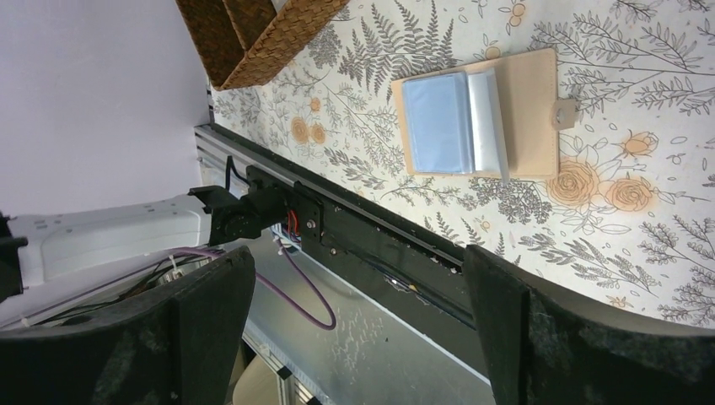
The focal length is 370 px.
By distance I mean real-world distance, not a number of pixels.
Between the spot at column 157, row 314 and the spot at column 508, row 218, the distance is 0.331 m.
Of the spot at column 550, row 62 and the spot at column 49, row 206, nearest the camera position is the spot at column 550, row 62.
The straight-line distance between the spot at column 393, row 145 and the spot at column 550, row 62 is 0.182 m.
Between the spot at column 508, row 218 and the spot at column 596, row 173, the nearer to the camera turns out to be the spot at column 596, row 173.
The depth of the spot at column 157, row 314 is 0.080 m.
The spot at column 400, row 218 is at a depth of 0.450 m.
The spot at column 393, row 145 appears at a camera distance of 0.419 m.
